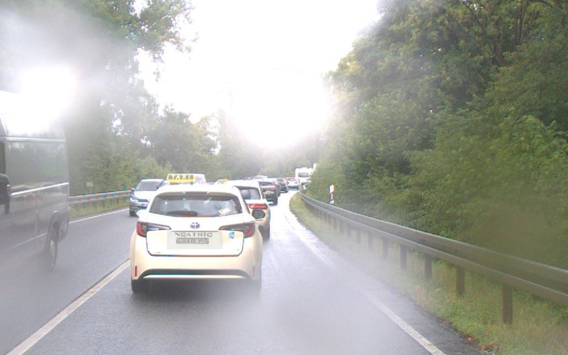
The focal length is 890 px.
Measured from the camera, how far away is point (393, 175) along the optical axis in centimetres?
2875

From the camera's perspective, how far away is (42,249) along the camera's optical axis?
1371 centimetres

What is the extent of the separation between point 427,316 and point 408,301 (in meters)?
0.66

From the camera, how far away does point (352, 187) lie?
3057cm

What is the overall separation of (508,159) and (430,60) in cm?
1566

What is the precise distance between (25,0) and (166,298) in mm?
29930

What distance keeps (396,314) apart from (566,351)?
9.41 ft

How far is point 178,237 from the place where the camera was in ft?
36.4

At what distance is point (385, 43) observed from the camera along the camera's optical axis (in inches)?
1294

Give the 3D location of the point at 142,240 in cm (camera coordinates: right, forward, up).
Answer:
(-177, 1110, -75)

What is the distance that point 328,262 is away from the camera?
1688 cm

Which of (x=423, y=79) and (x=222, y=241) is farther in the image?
(x=423, y=79)

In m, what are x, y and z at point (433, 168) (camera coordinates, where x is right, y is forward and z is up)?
(3.51, 21.26, 0.19)

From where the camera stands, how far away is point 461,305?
33.3ft

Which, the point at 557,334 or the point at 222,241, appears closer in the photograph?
the point at 557,334

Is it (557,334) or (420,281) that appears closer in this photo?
(557,334)

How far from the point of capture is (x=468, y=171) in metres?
19.6

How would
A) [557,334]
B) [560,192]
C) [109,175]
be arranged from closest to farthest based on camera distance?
1. [557,334]
2. [560,192]
3. [109,175]

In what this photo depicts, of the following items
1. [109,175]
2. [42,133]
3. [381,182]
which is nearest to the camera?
[42,133]

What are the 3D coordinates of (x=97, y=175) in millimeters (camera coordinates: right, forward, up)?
(-11548, 54816, 134)

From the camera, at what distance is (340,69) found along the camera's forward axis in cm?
3899

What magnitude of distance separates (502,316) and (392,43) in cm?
2241

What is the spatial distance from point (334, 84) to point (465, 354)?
3130 centimetres
